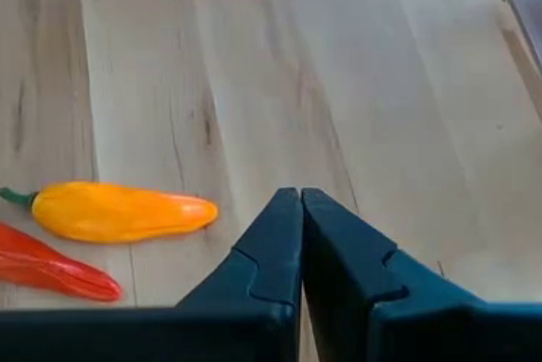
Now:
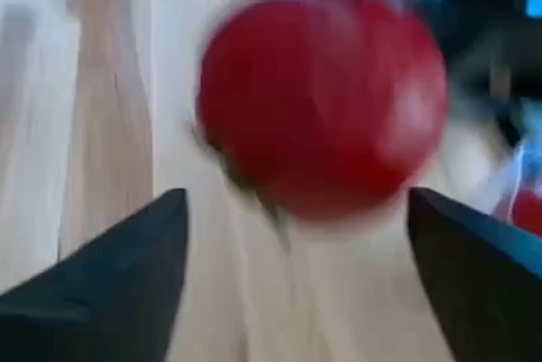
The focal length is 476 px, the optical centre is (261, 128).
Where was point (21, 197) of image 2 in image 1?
out of view
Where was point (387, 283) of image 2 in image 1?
[418, 18]
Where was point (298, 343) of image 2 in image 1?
[288, 97]
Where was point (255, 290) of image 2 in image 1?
[226, 43]
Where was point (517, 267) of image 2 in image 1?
on the gripper
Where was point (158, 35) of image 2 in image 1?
out of view
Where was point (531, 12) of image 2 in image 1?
moved
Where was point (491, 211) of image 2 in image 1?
out of view
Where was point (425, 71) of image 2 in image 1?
moved
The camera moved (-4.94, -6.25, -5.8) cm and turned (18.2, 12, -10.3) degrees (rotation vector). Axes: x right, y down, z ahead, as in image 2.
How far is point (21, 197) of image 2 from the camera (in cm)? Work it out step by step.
Match in image 1: out of view, so can't triangulate
Depth by eye ≈ 22.0 cm
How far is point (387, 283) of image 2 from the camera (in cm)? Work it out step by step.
Match in image 1: (418, 18)
Lens distortion: small
Without the rotation = (418, 18) rotated by (-18.2, -12, 10.3) degrees = (314, 192)
Shift in y = 192 - 283 = -91 px
Pixels from centre = 192 - 128 = 64 px
Depth = (focal length × move down - pixels from centre × move ahead) / shift = (476 × (-6.25) - 64 × (-5.8)) / (-91) = (-2975 - (-371.2)) / (-91) = -2603.8 / (-91) = 28.6 cm
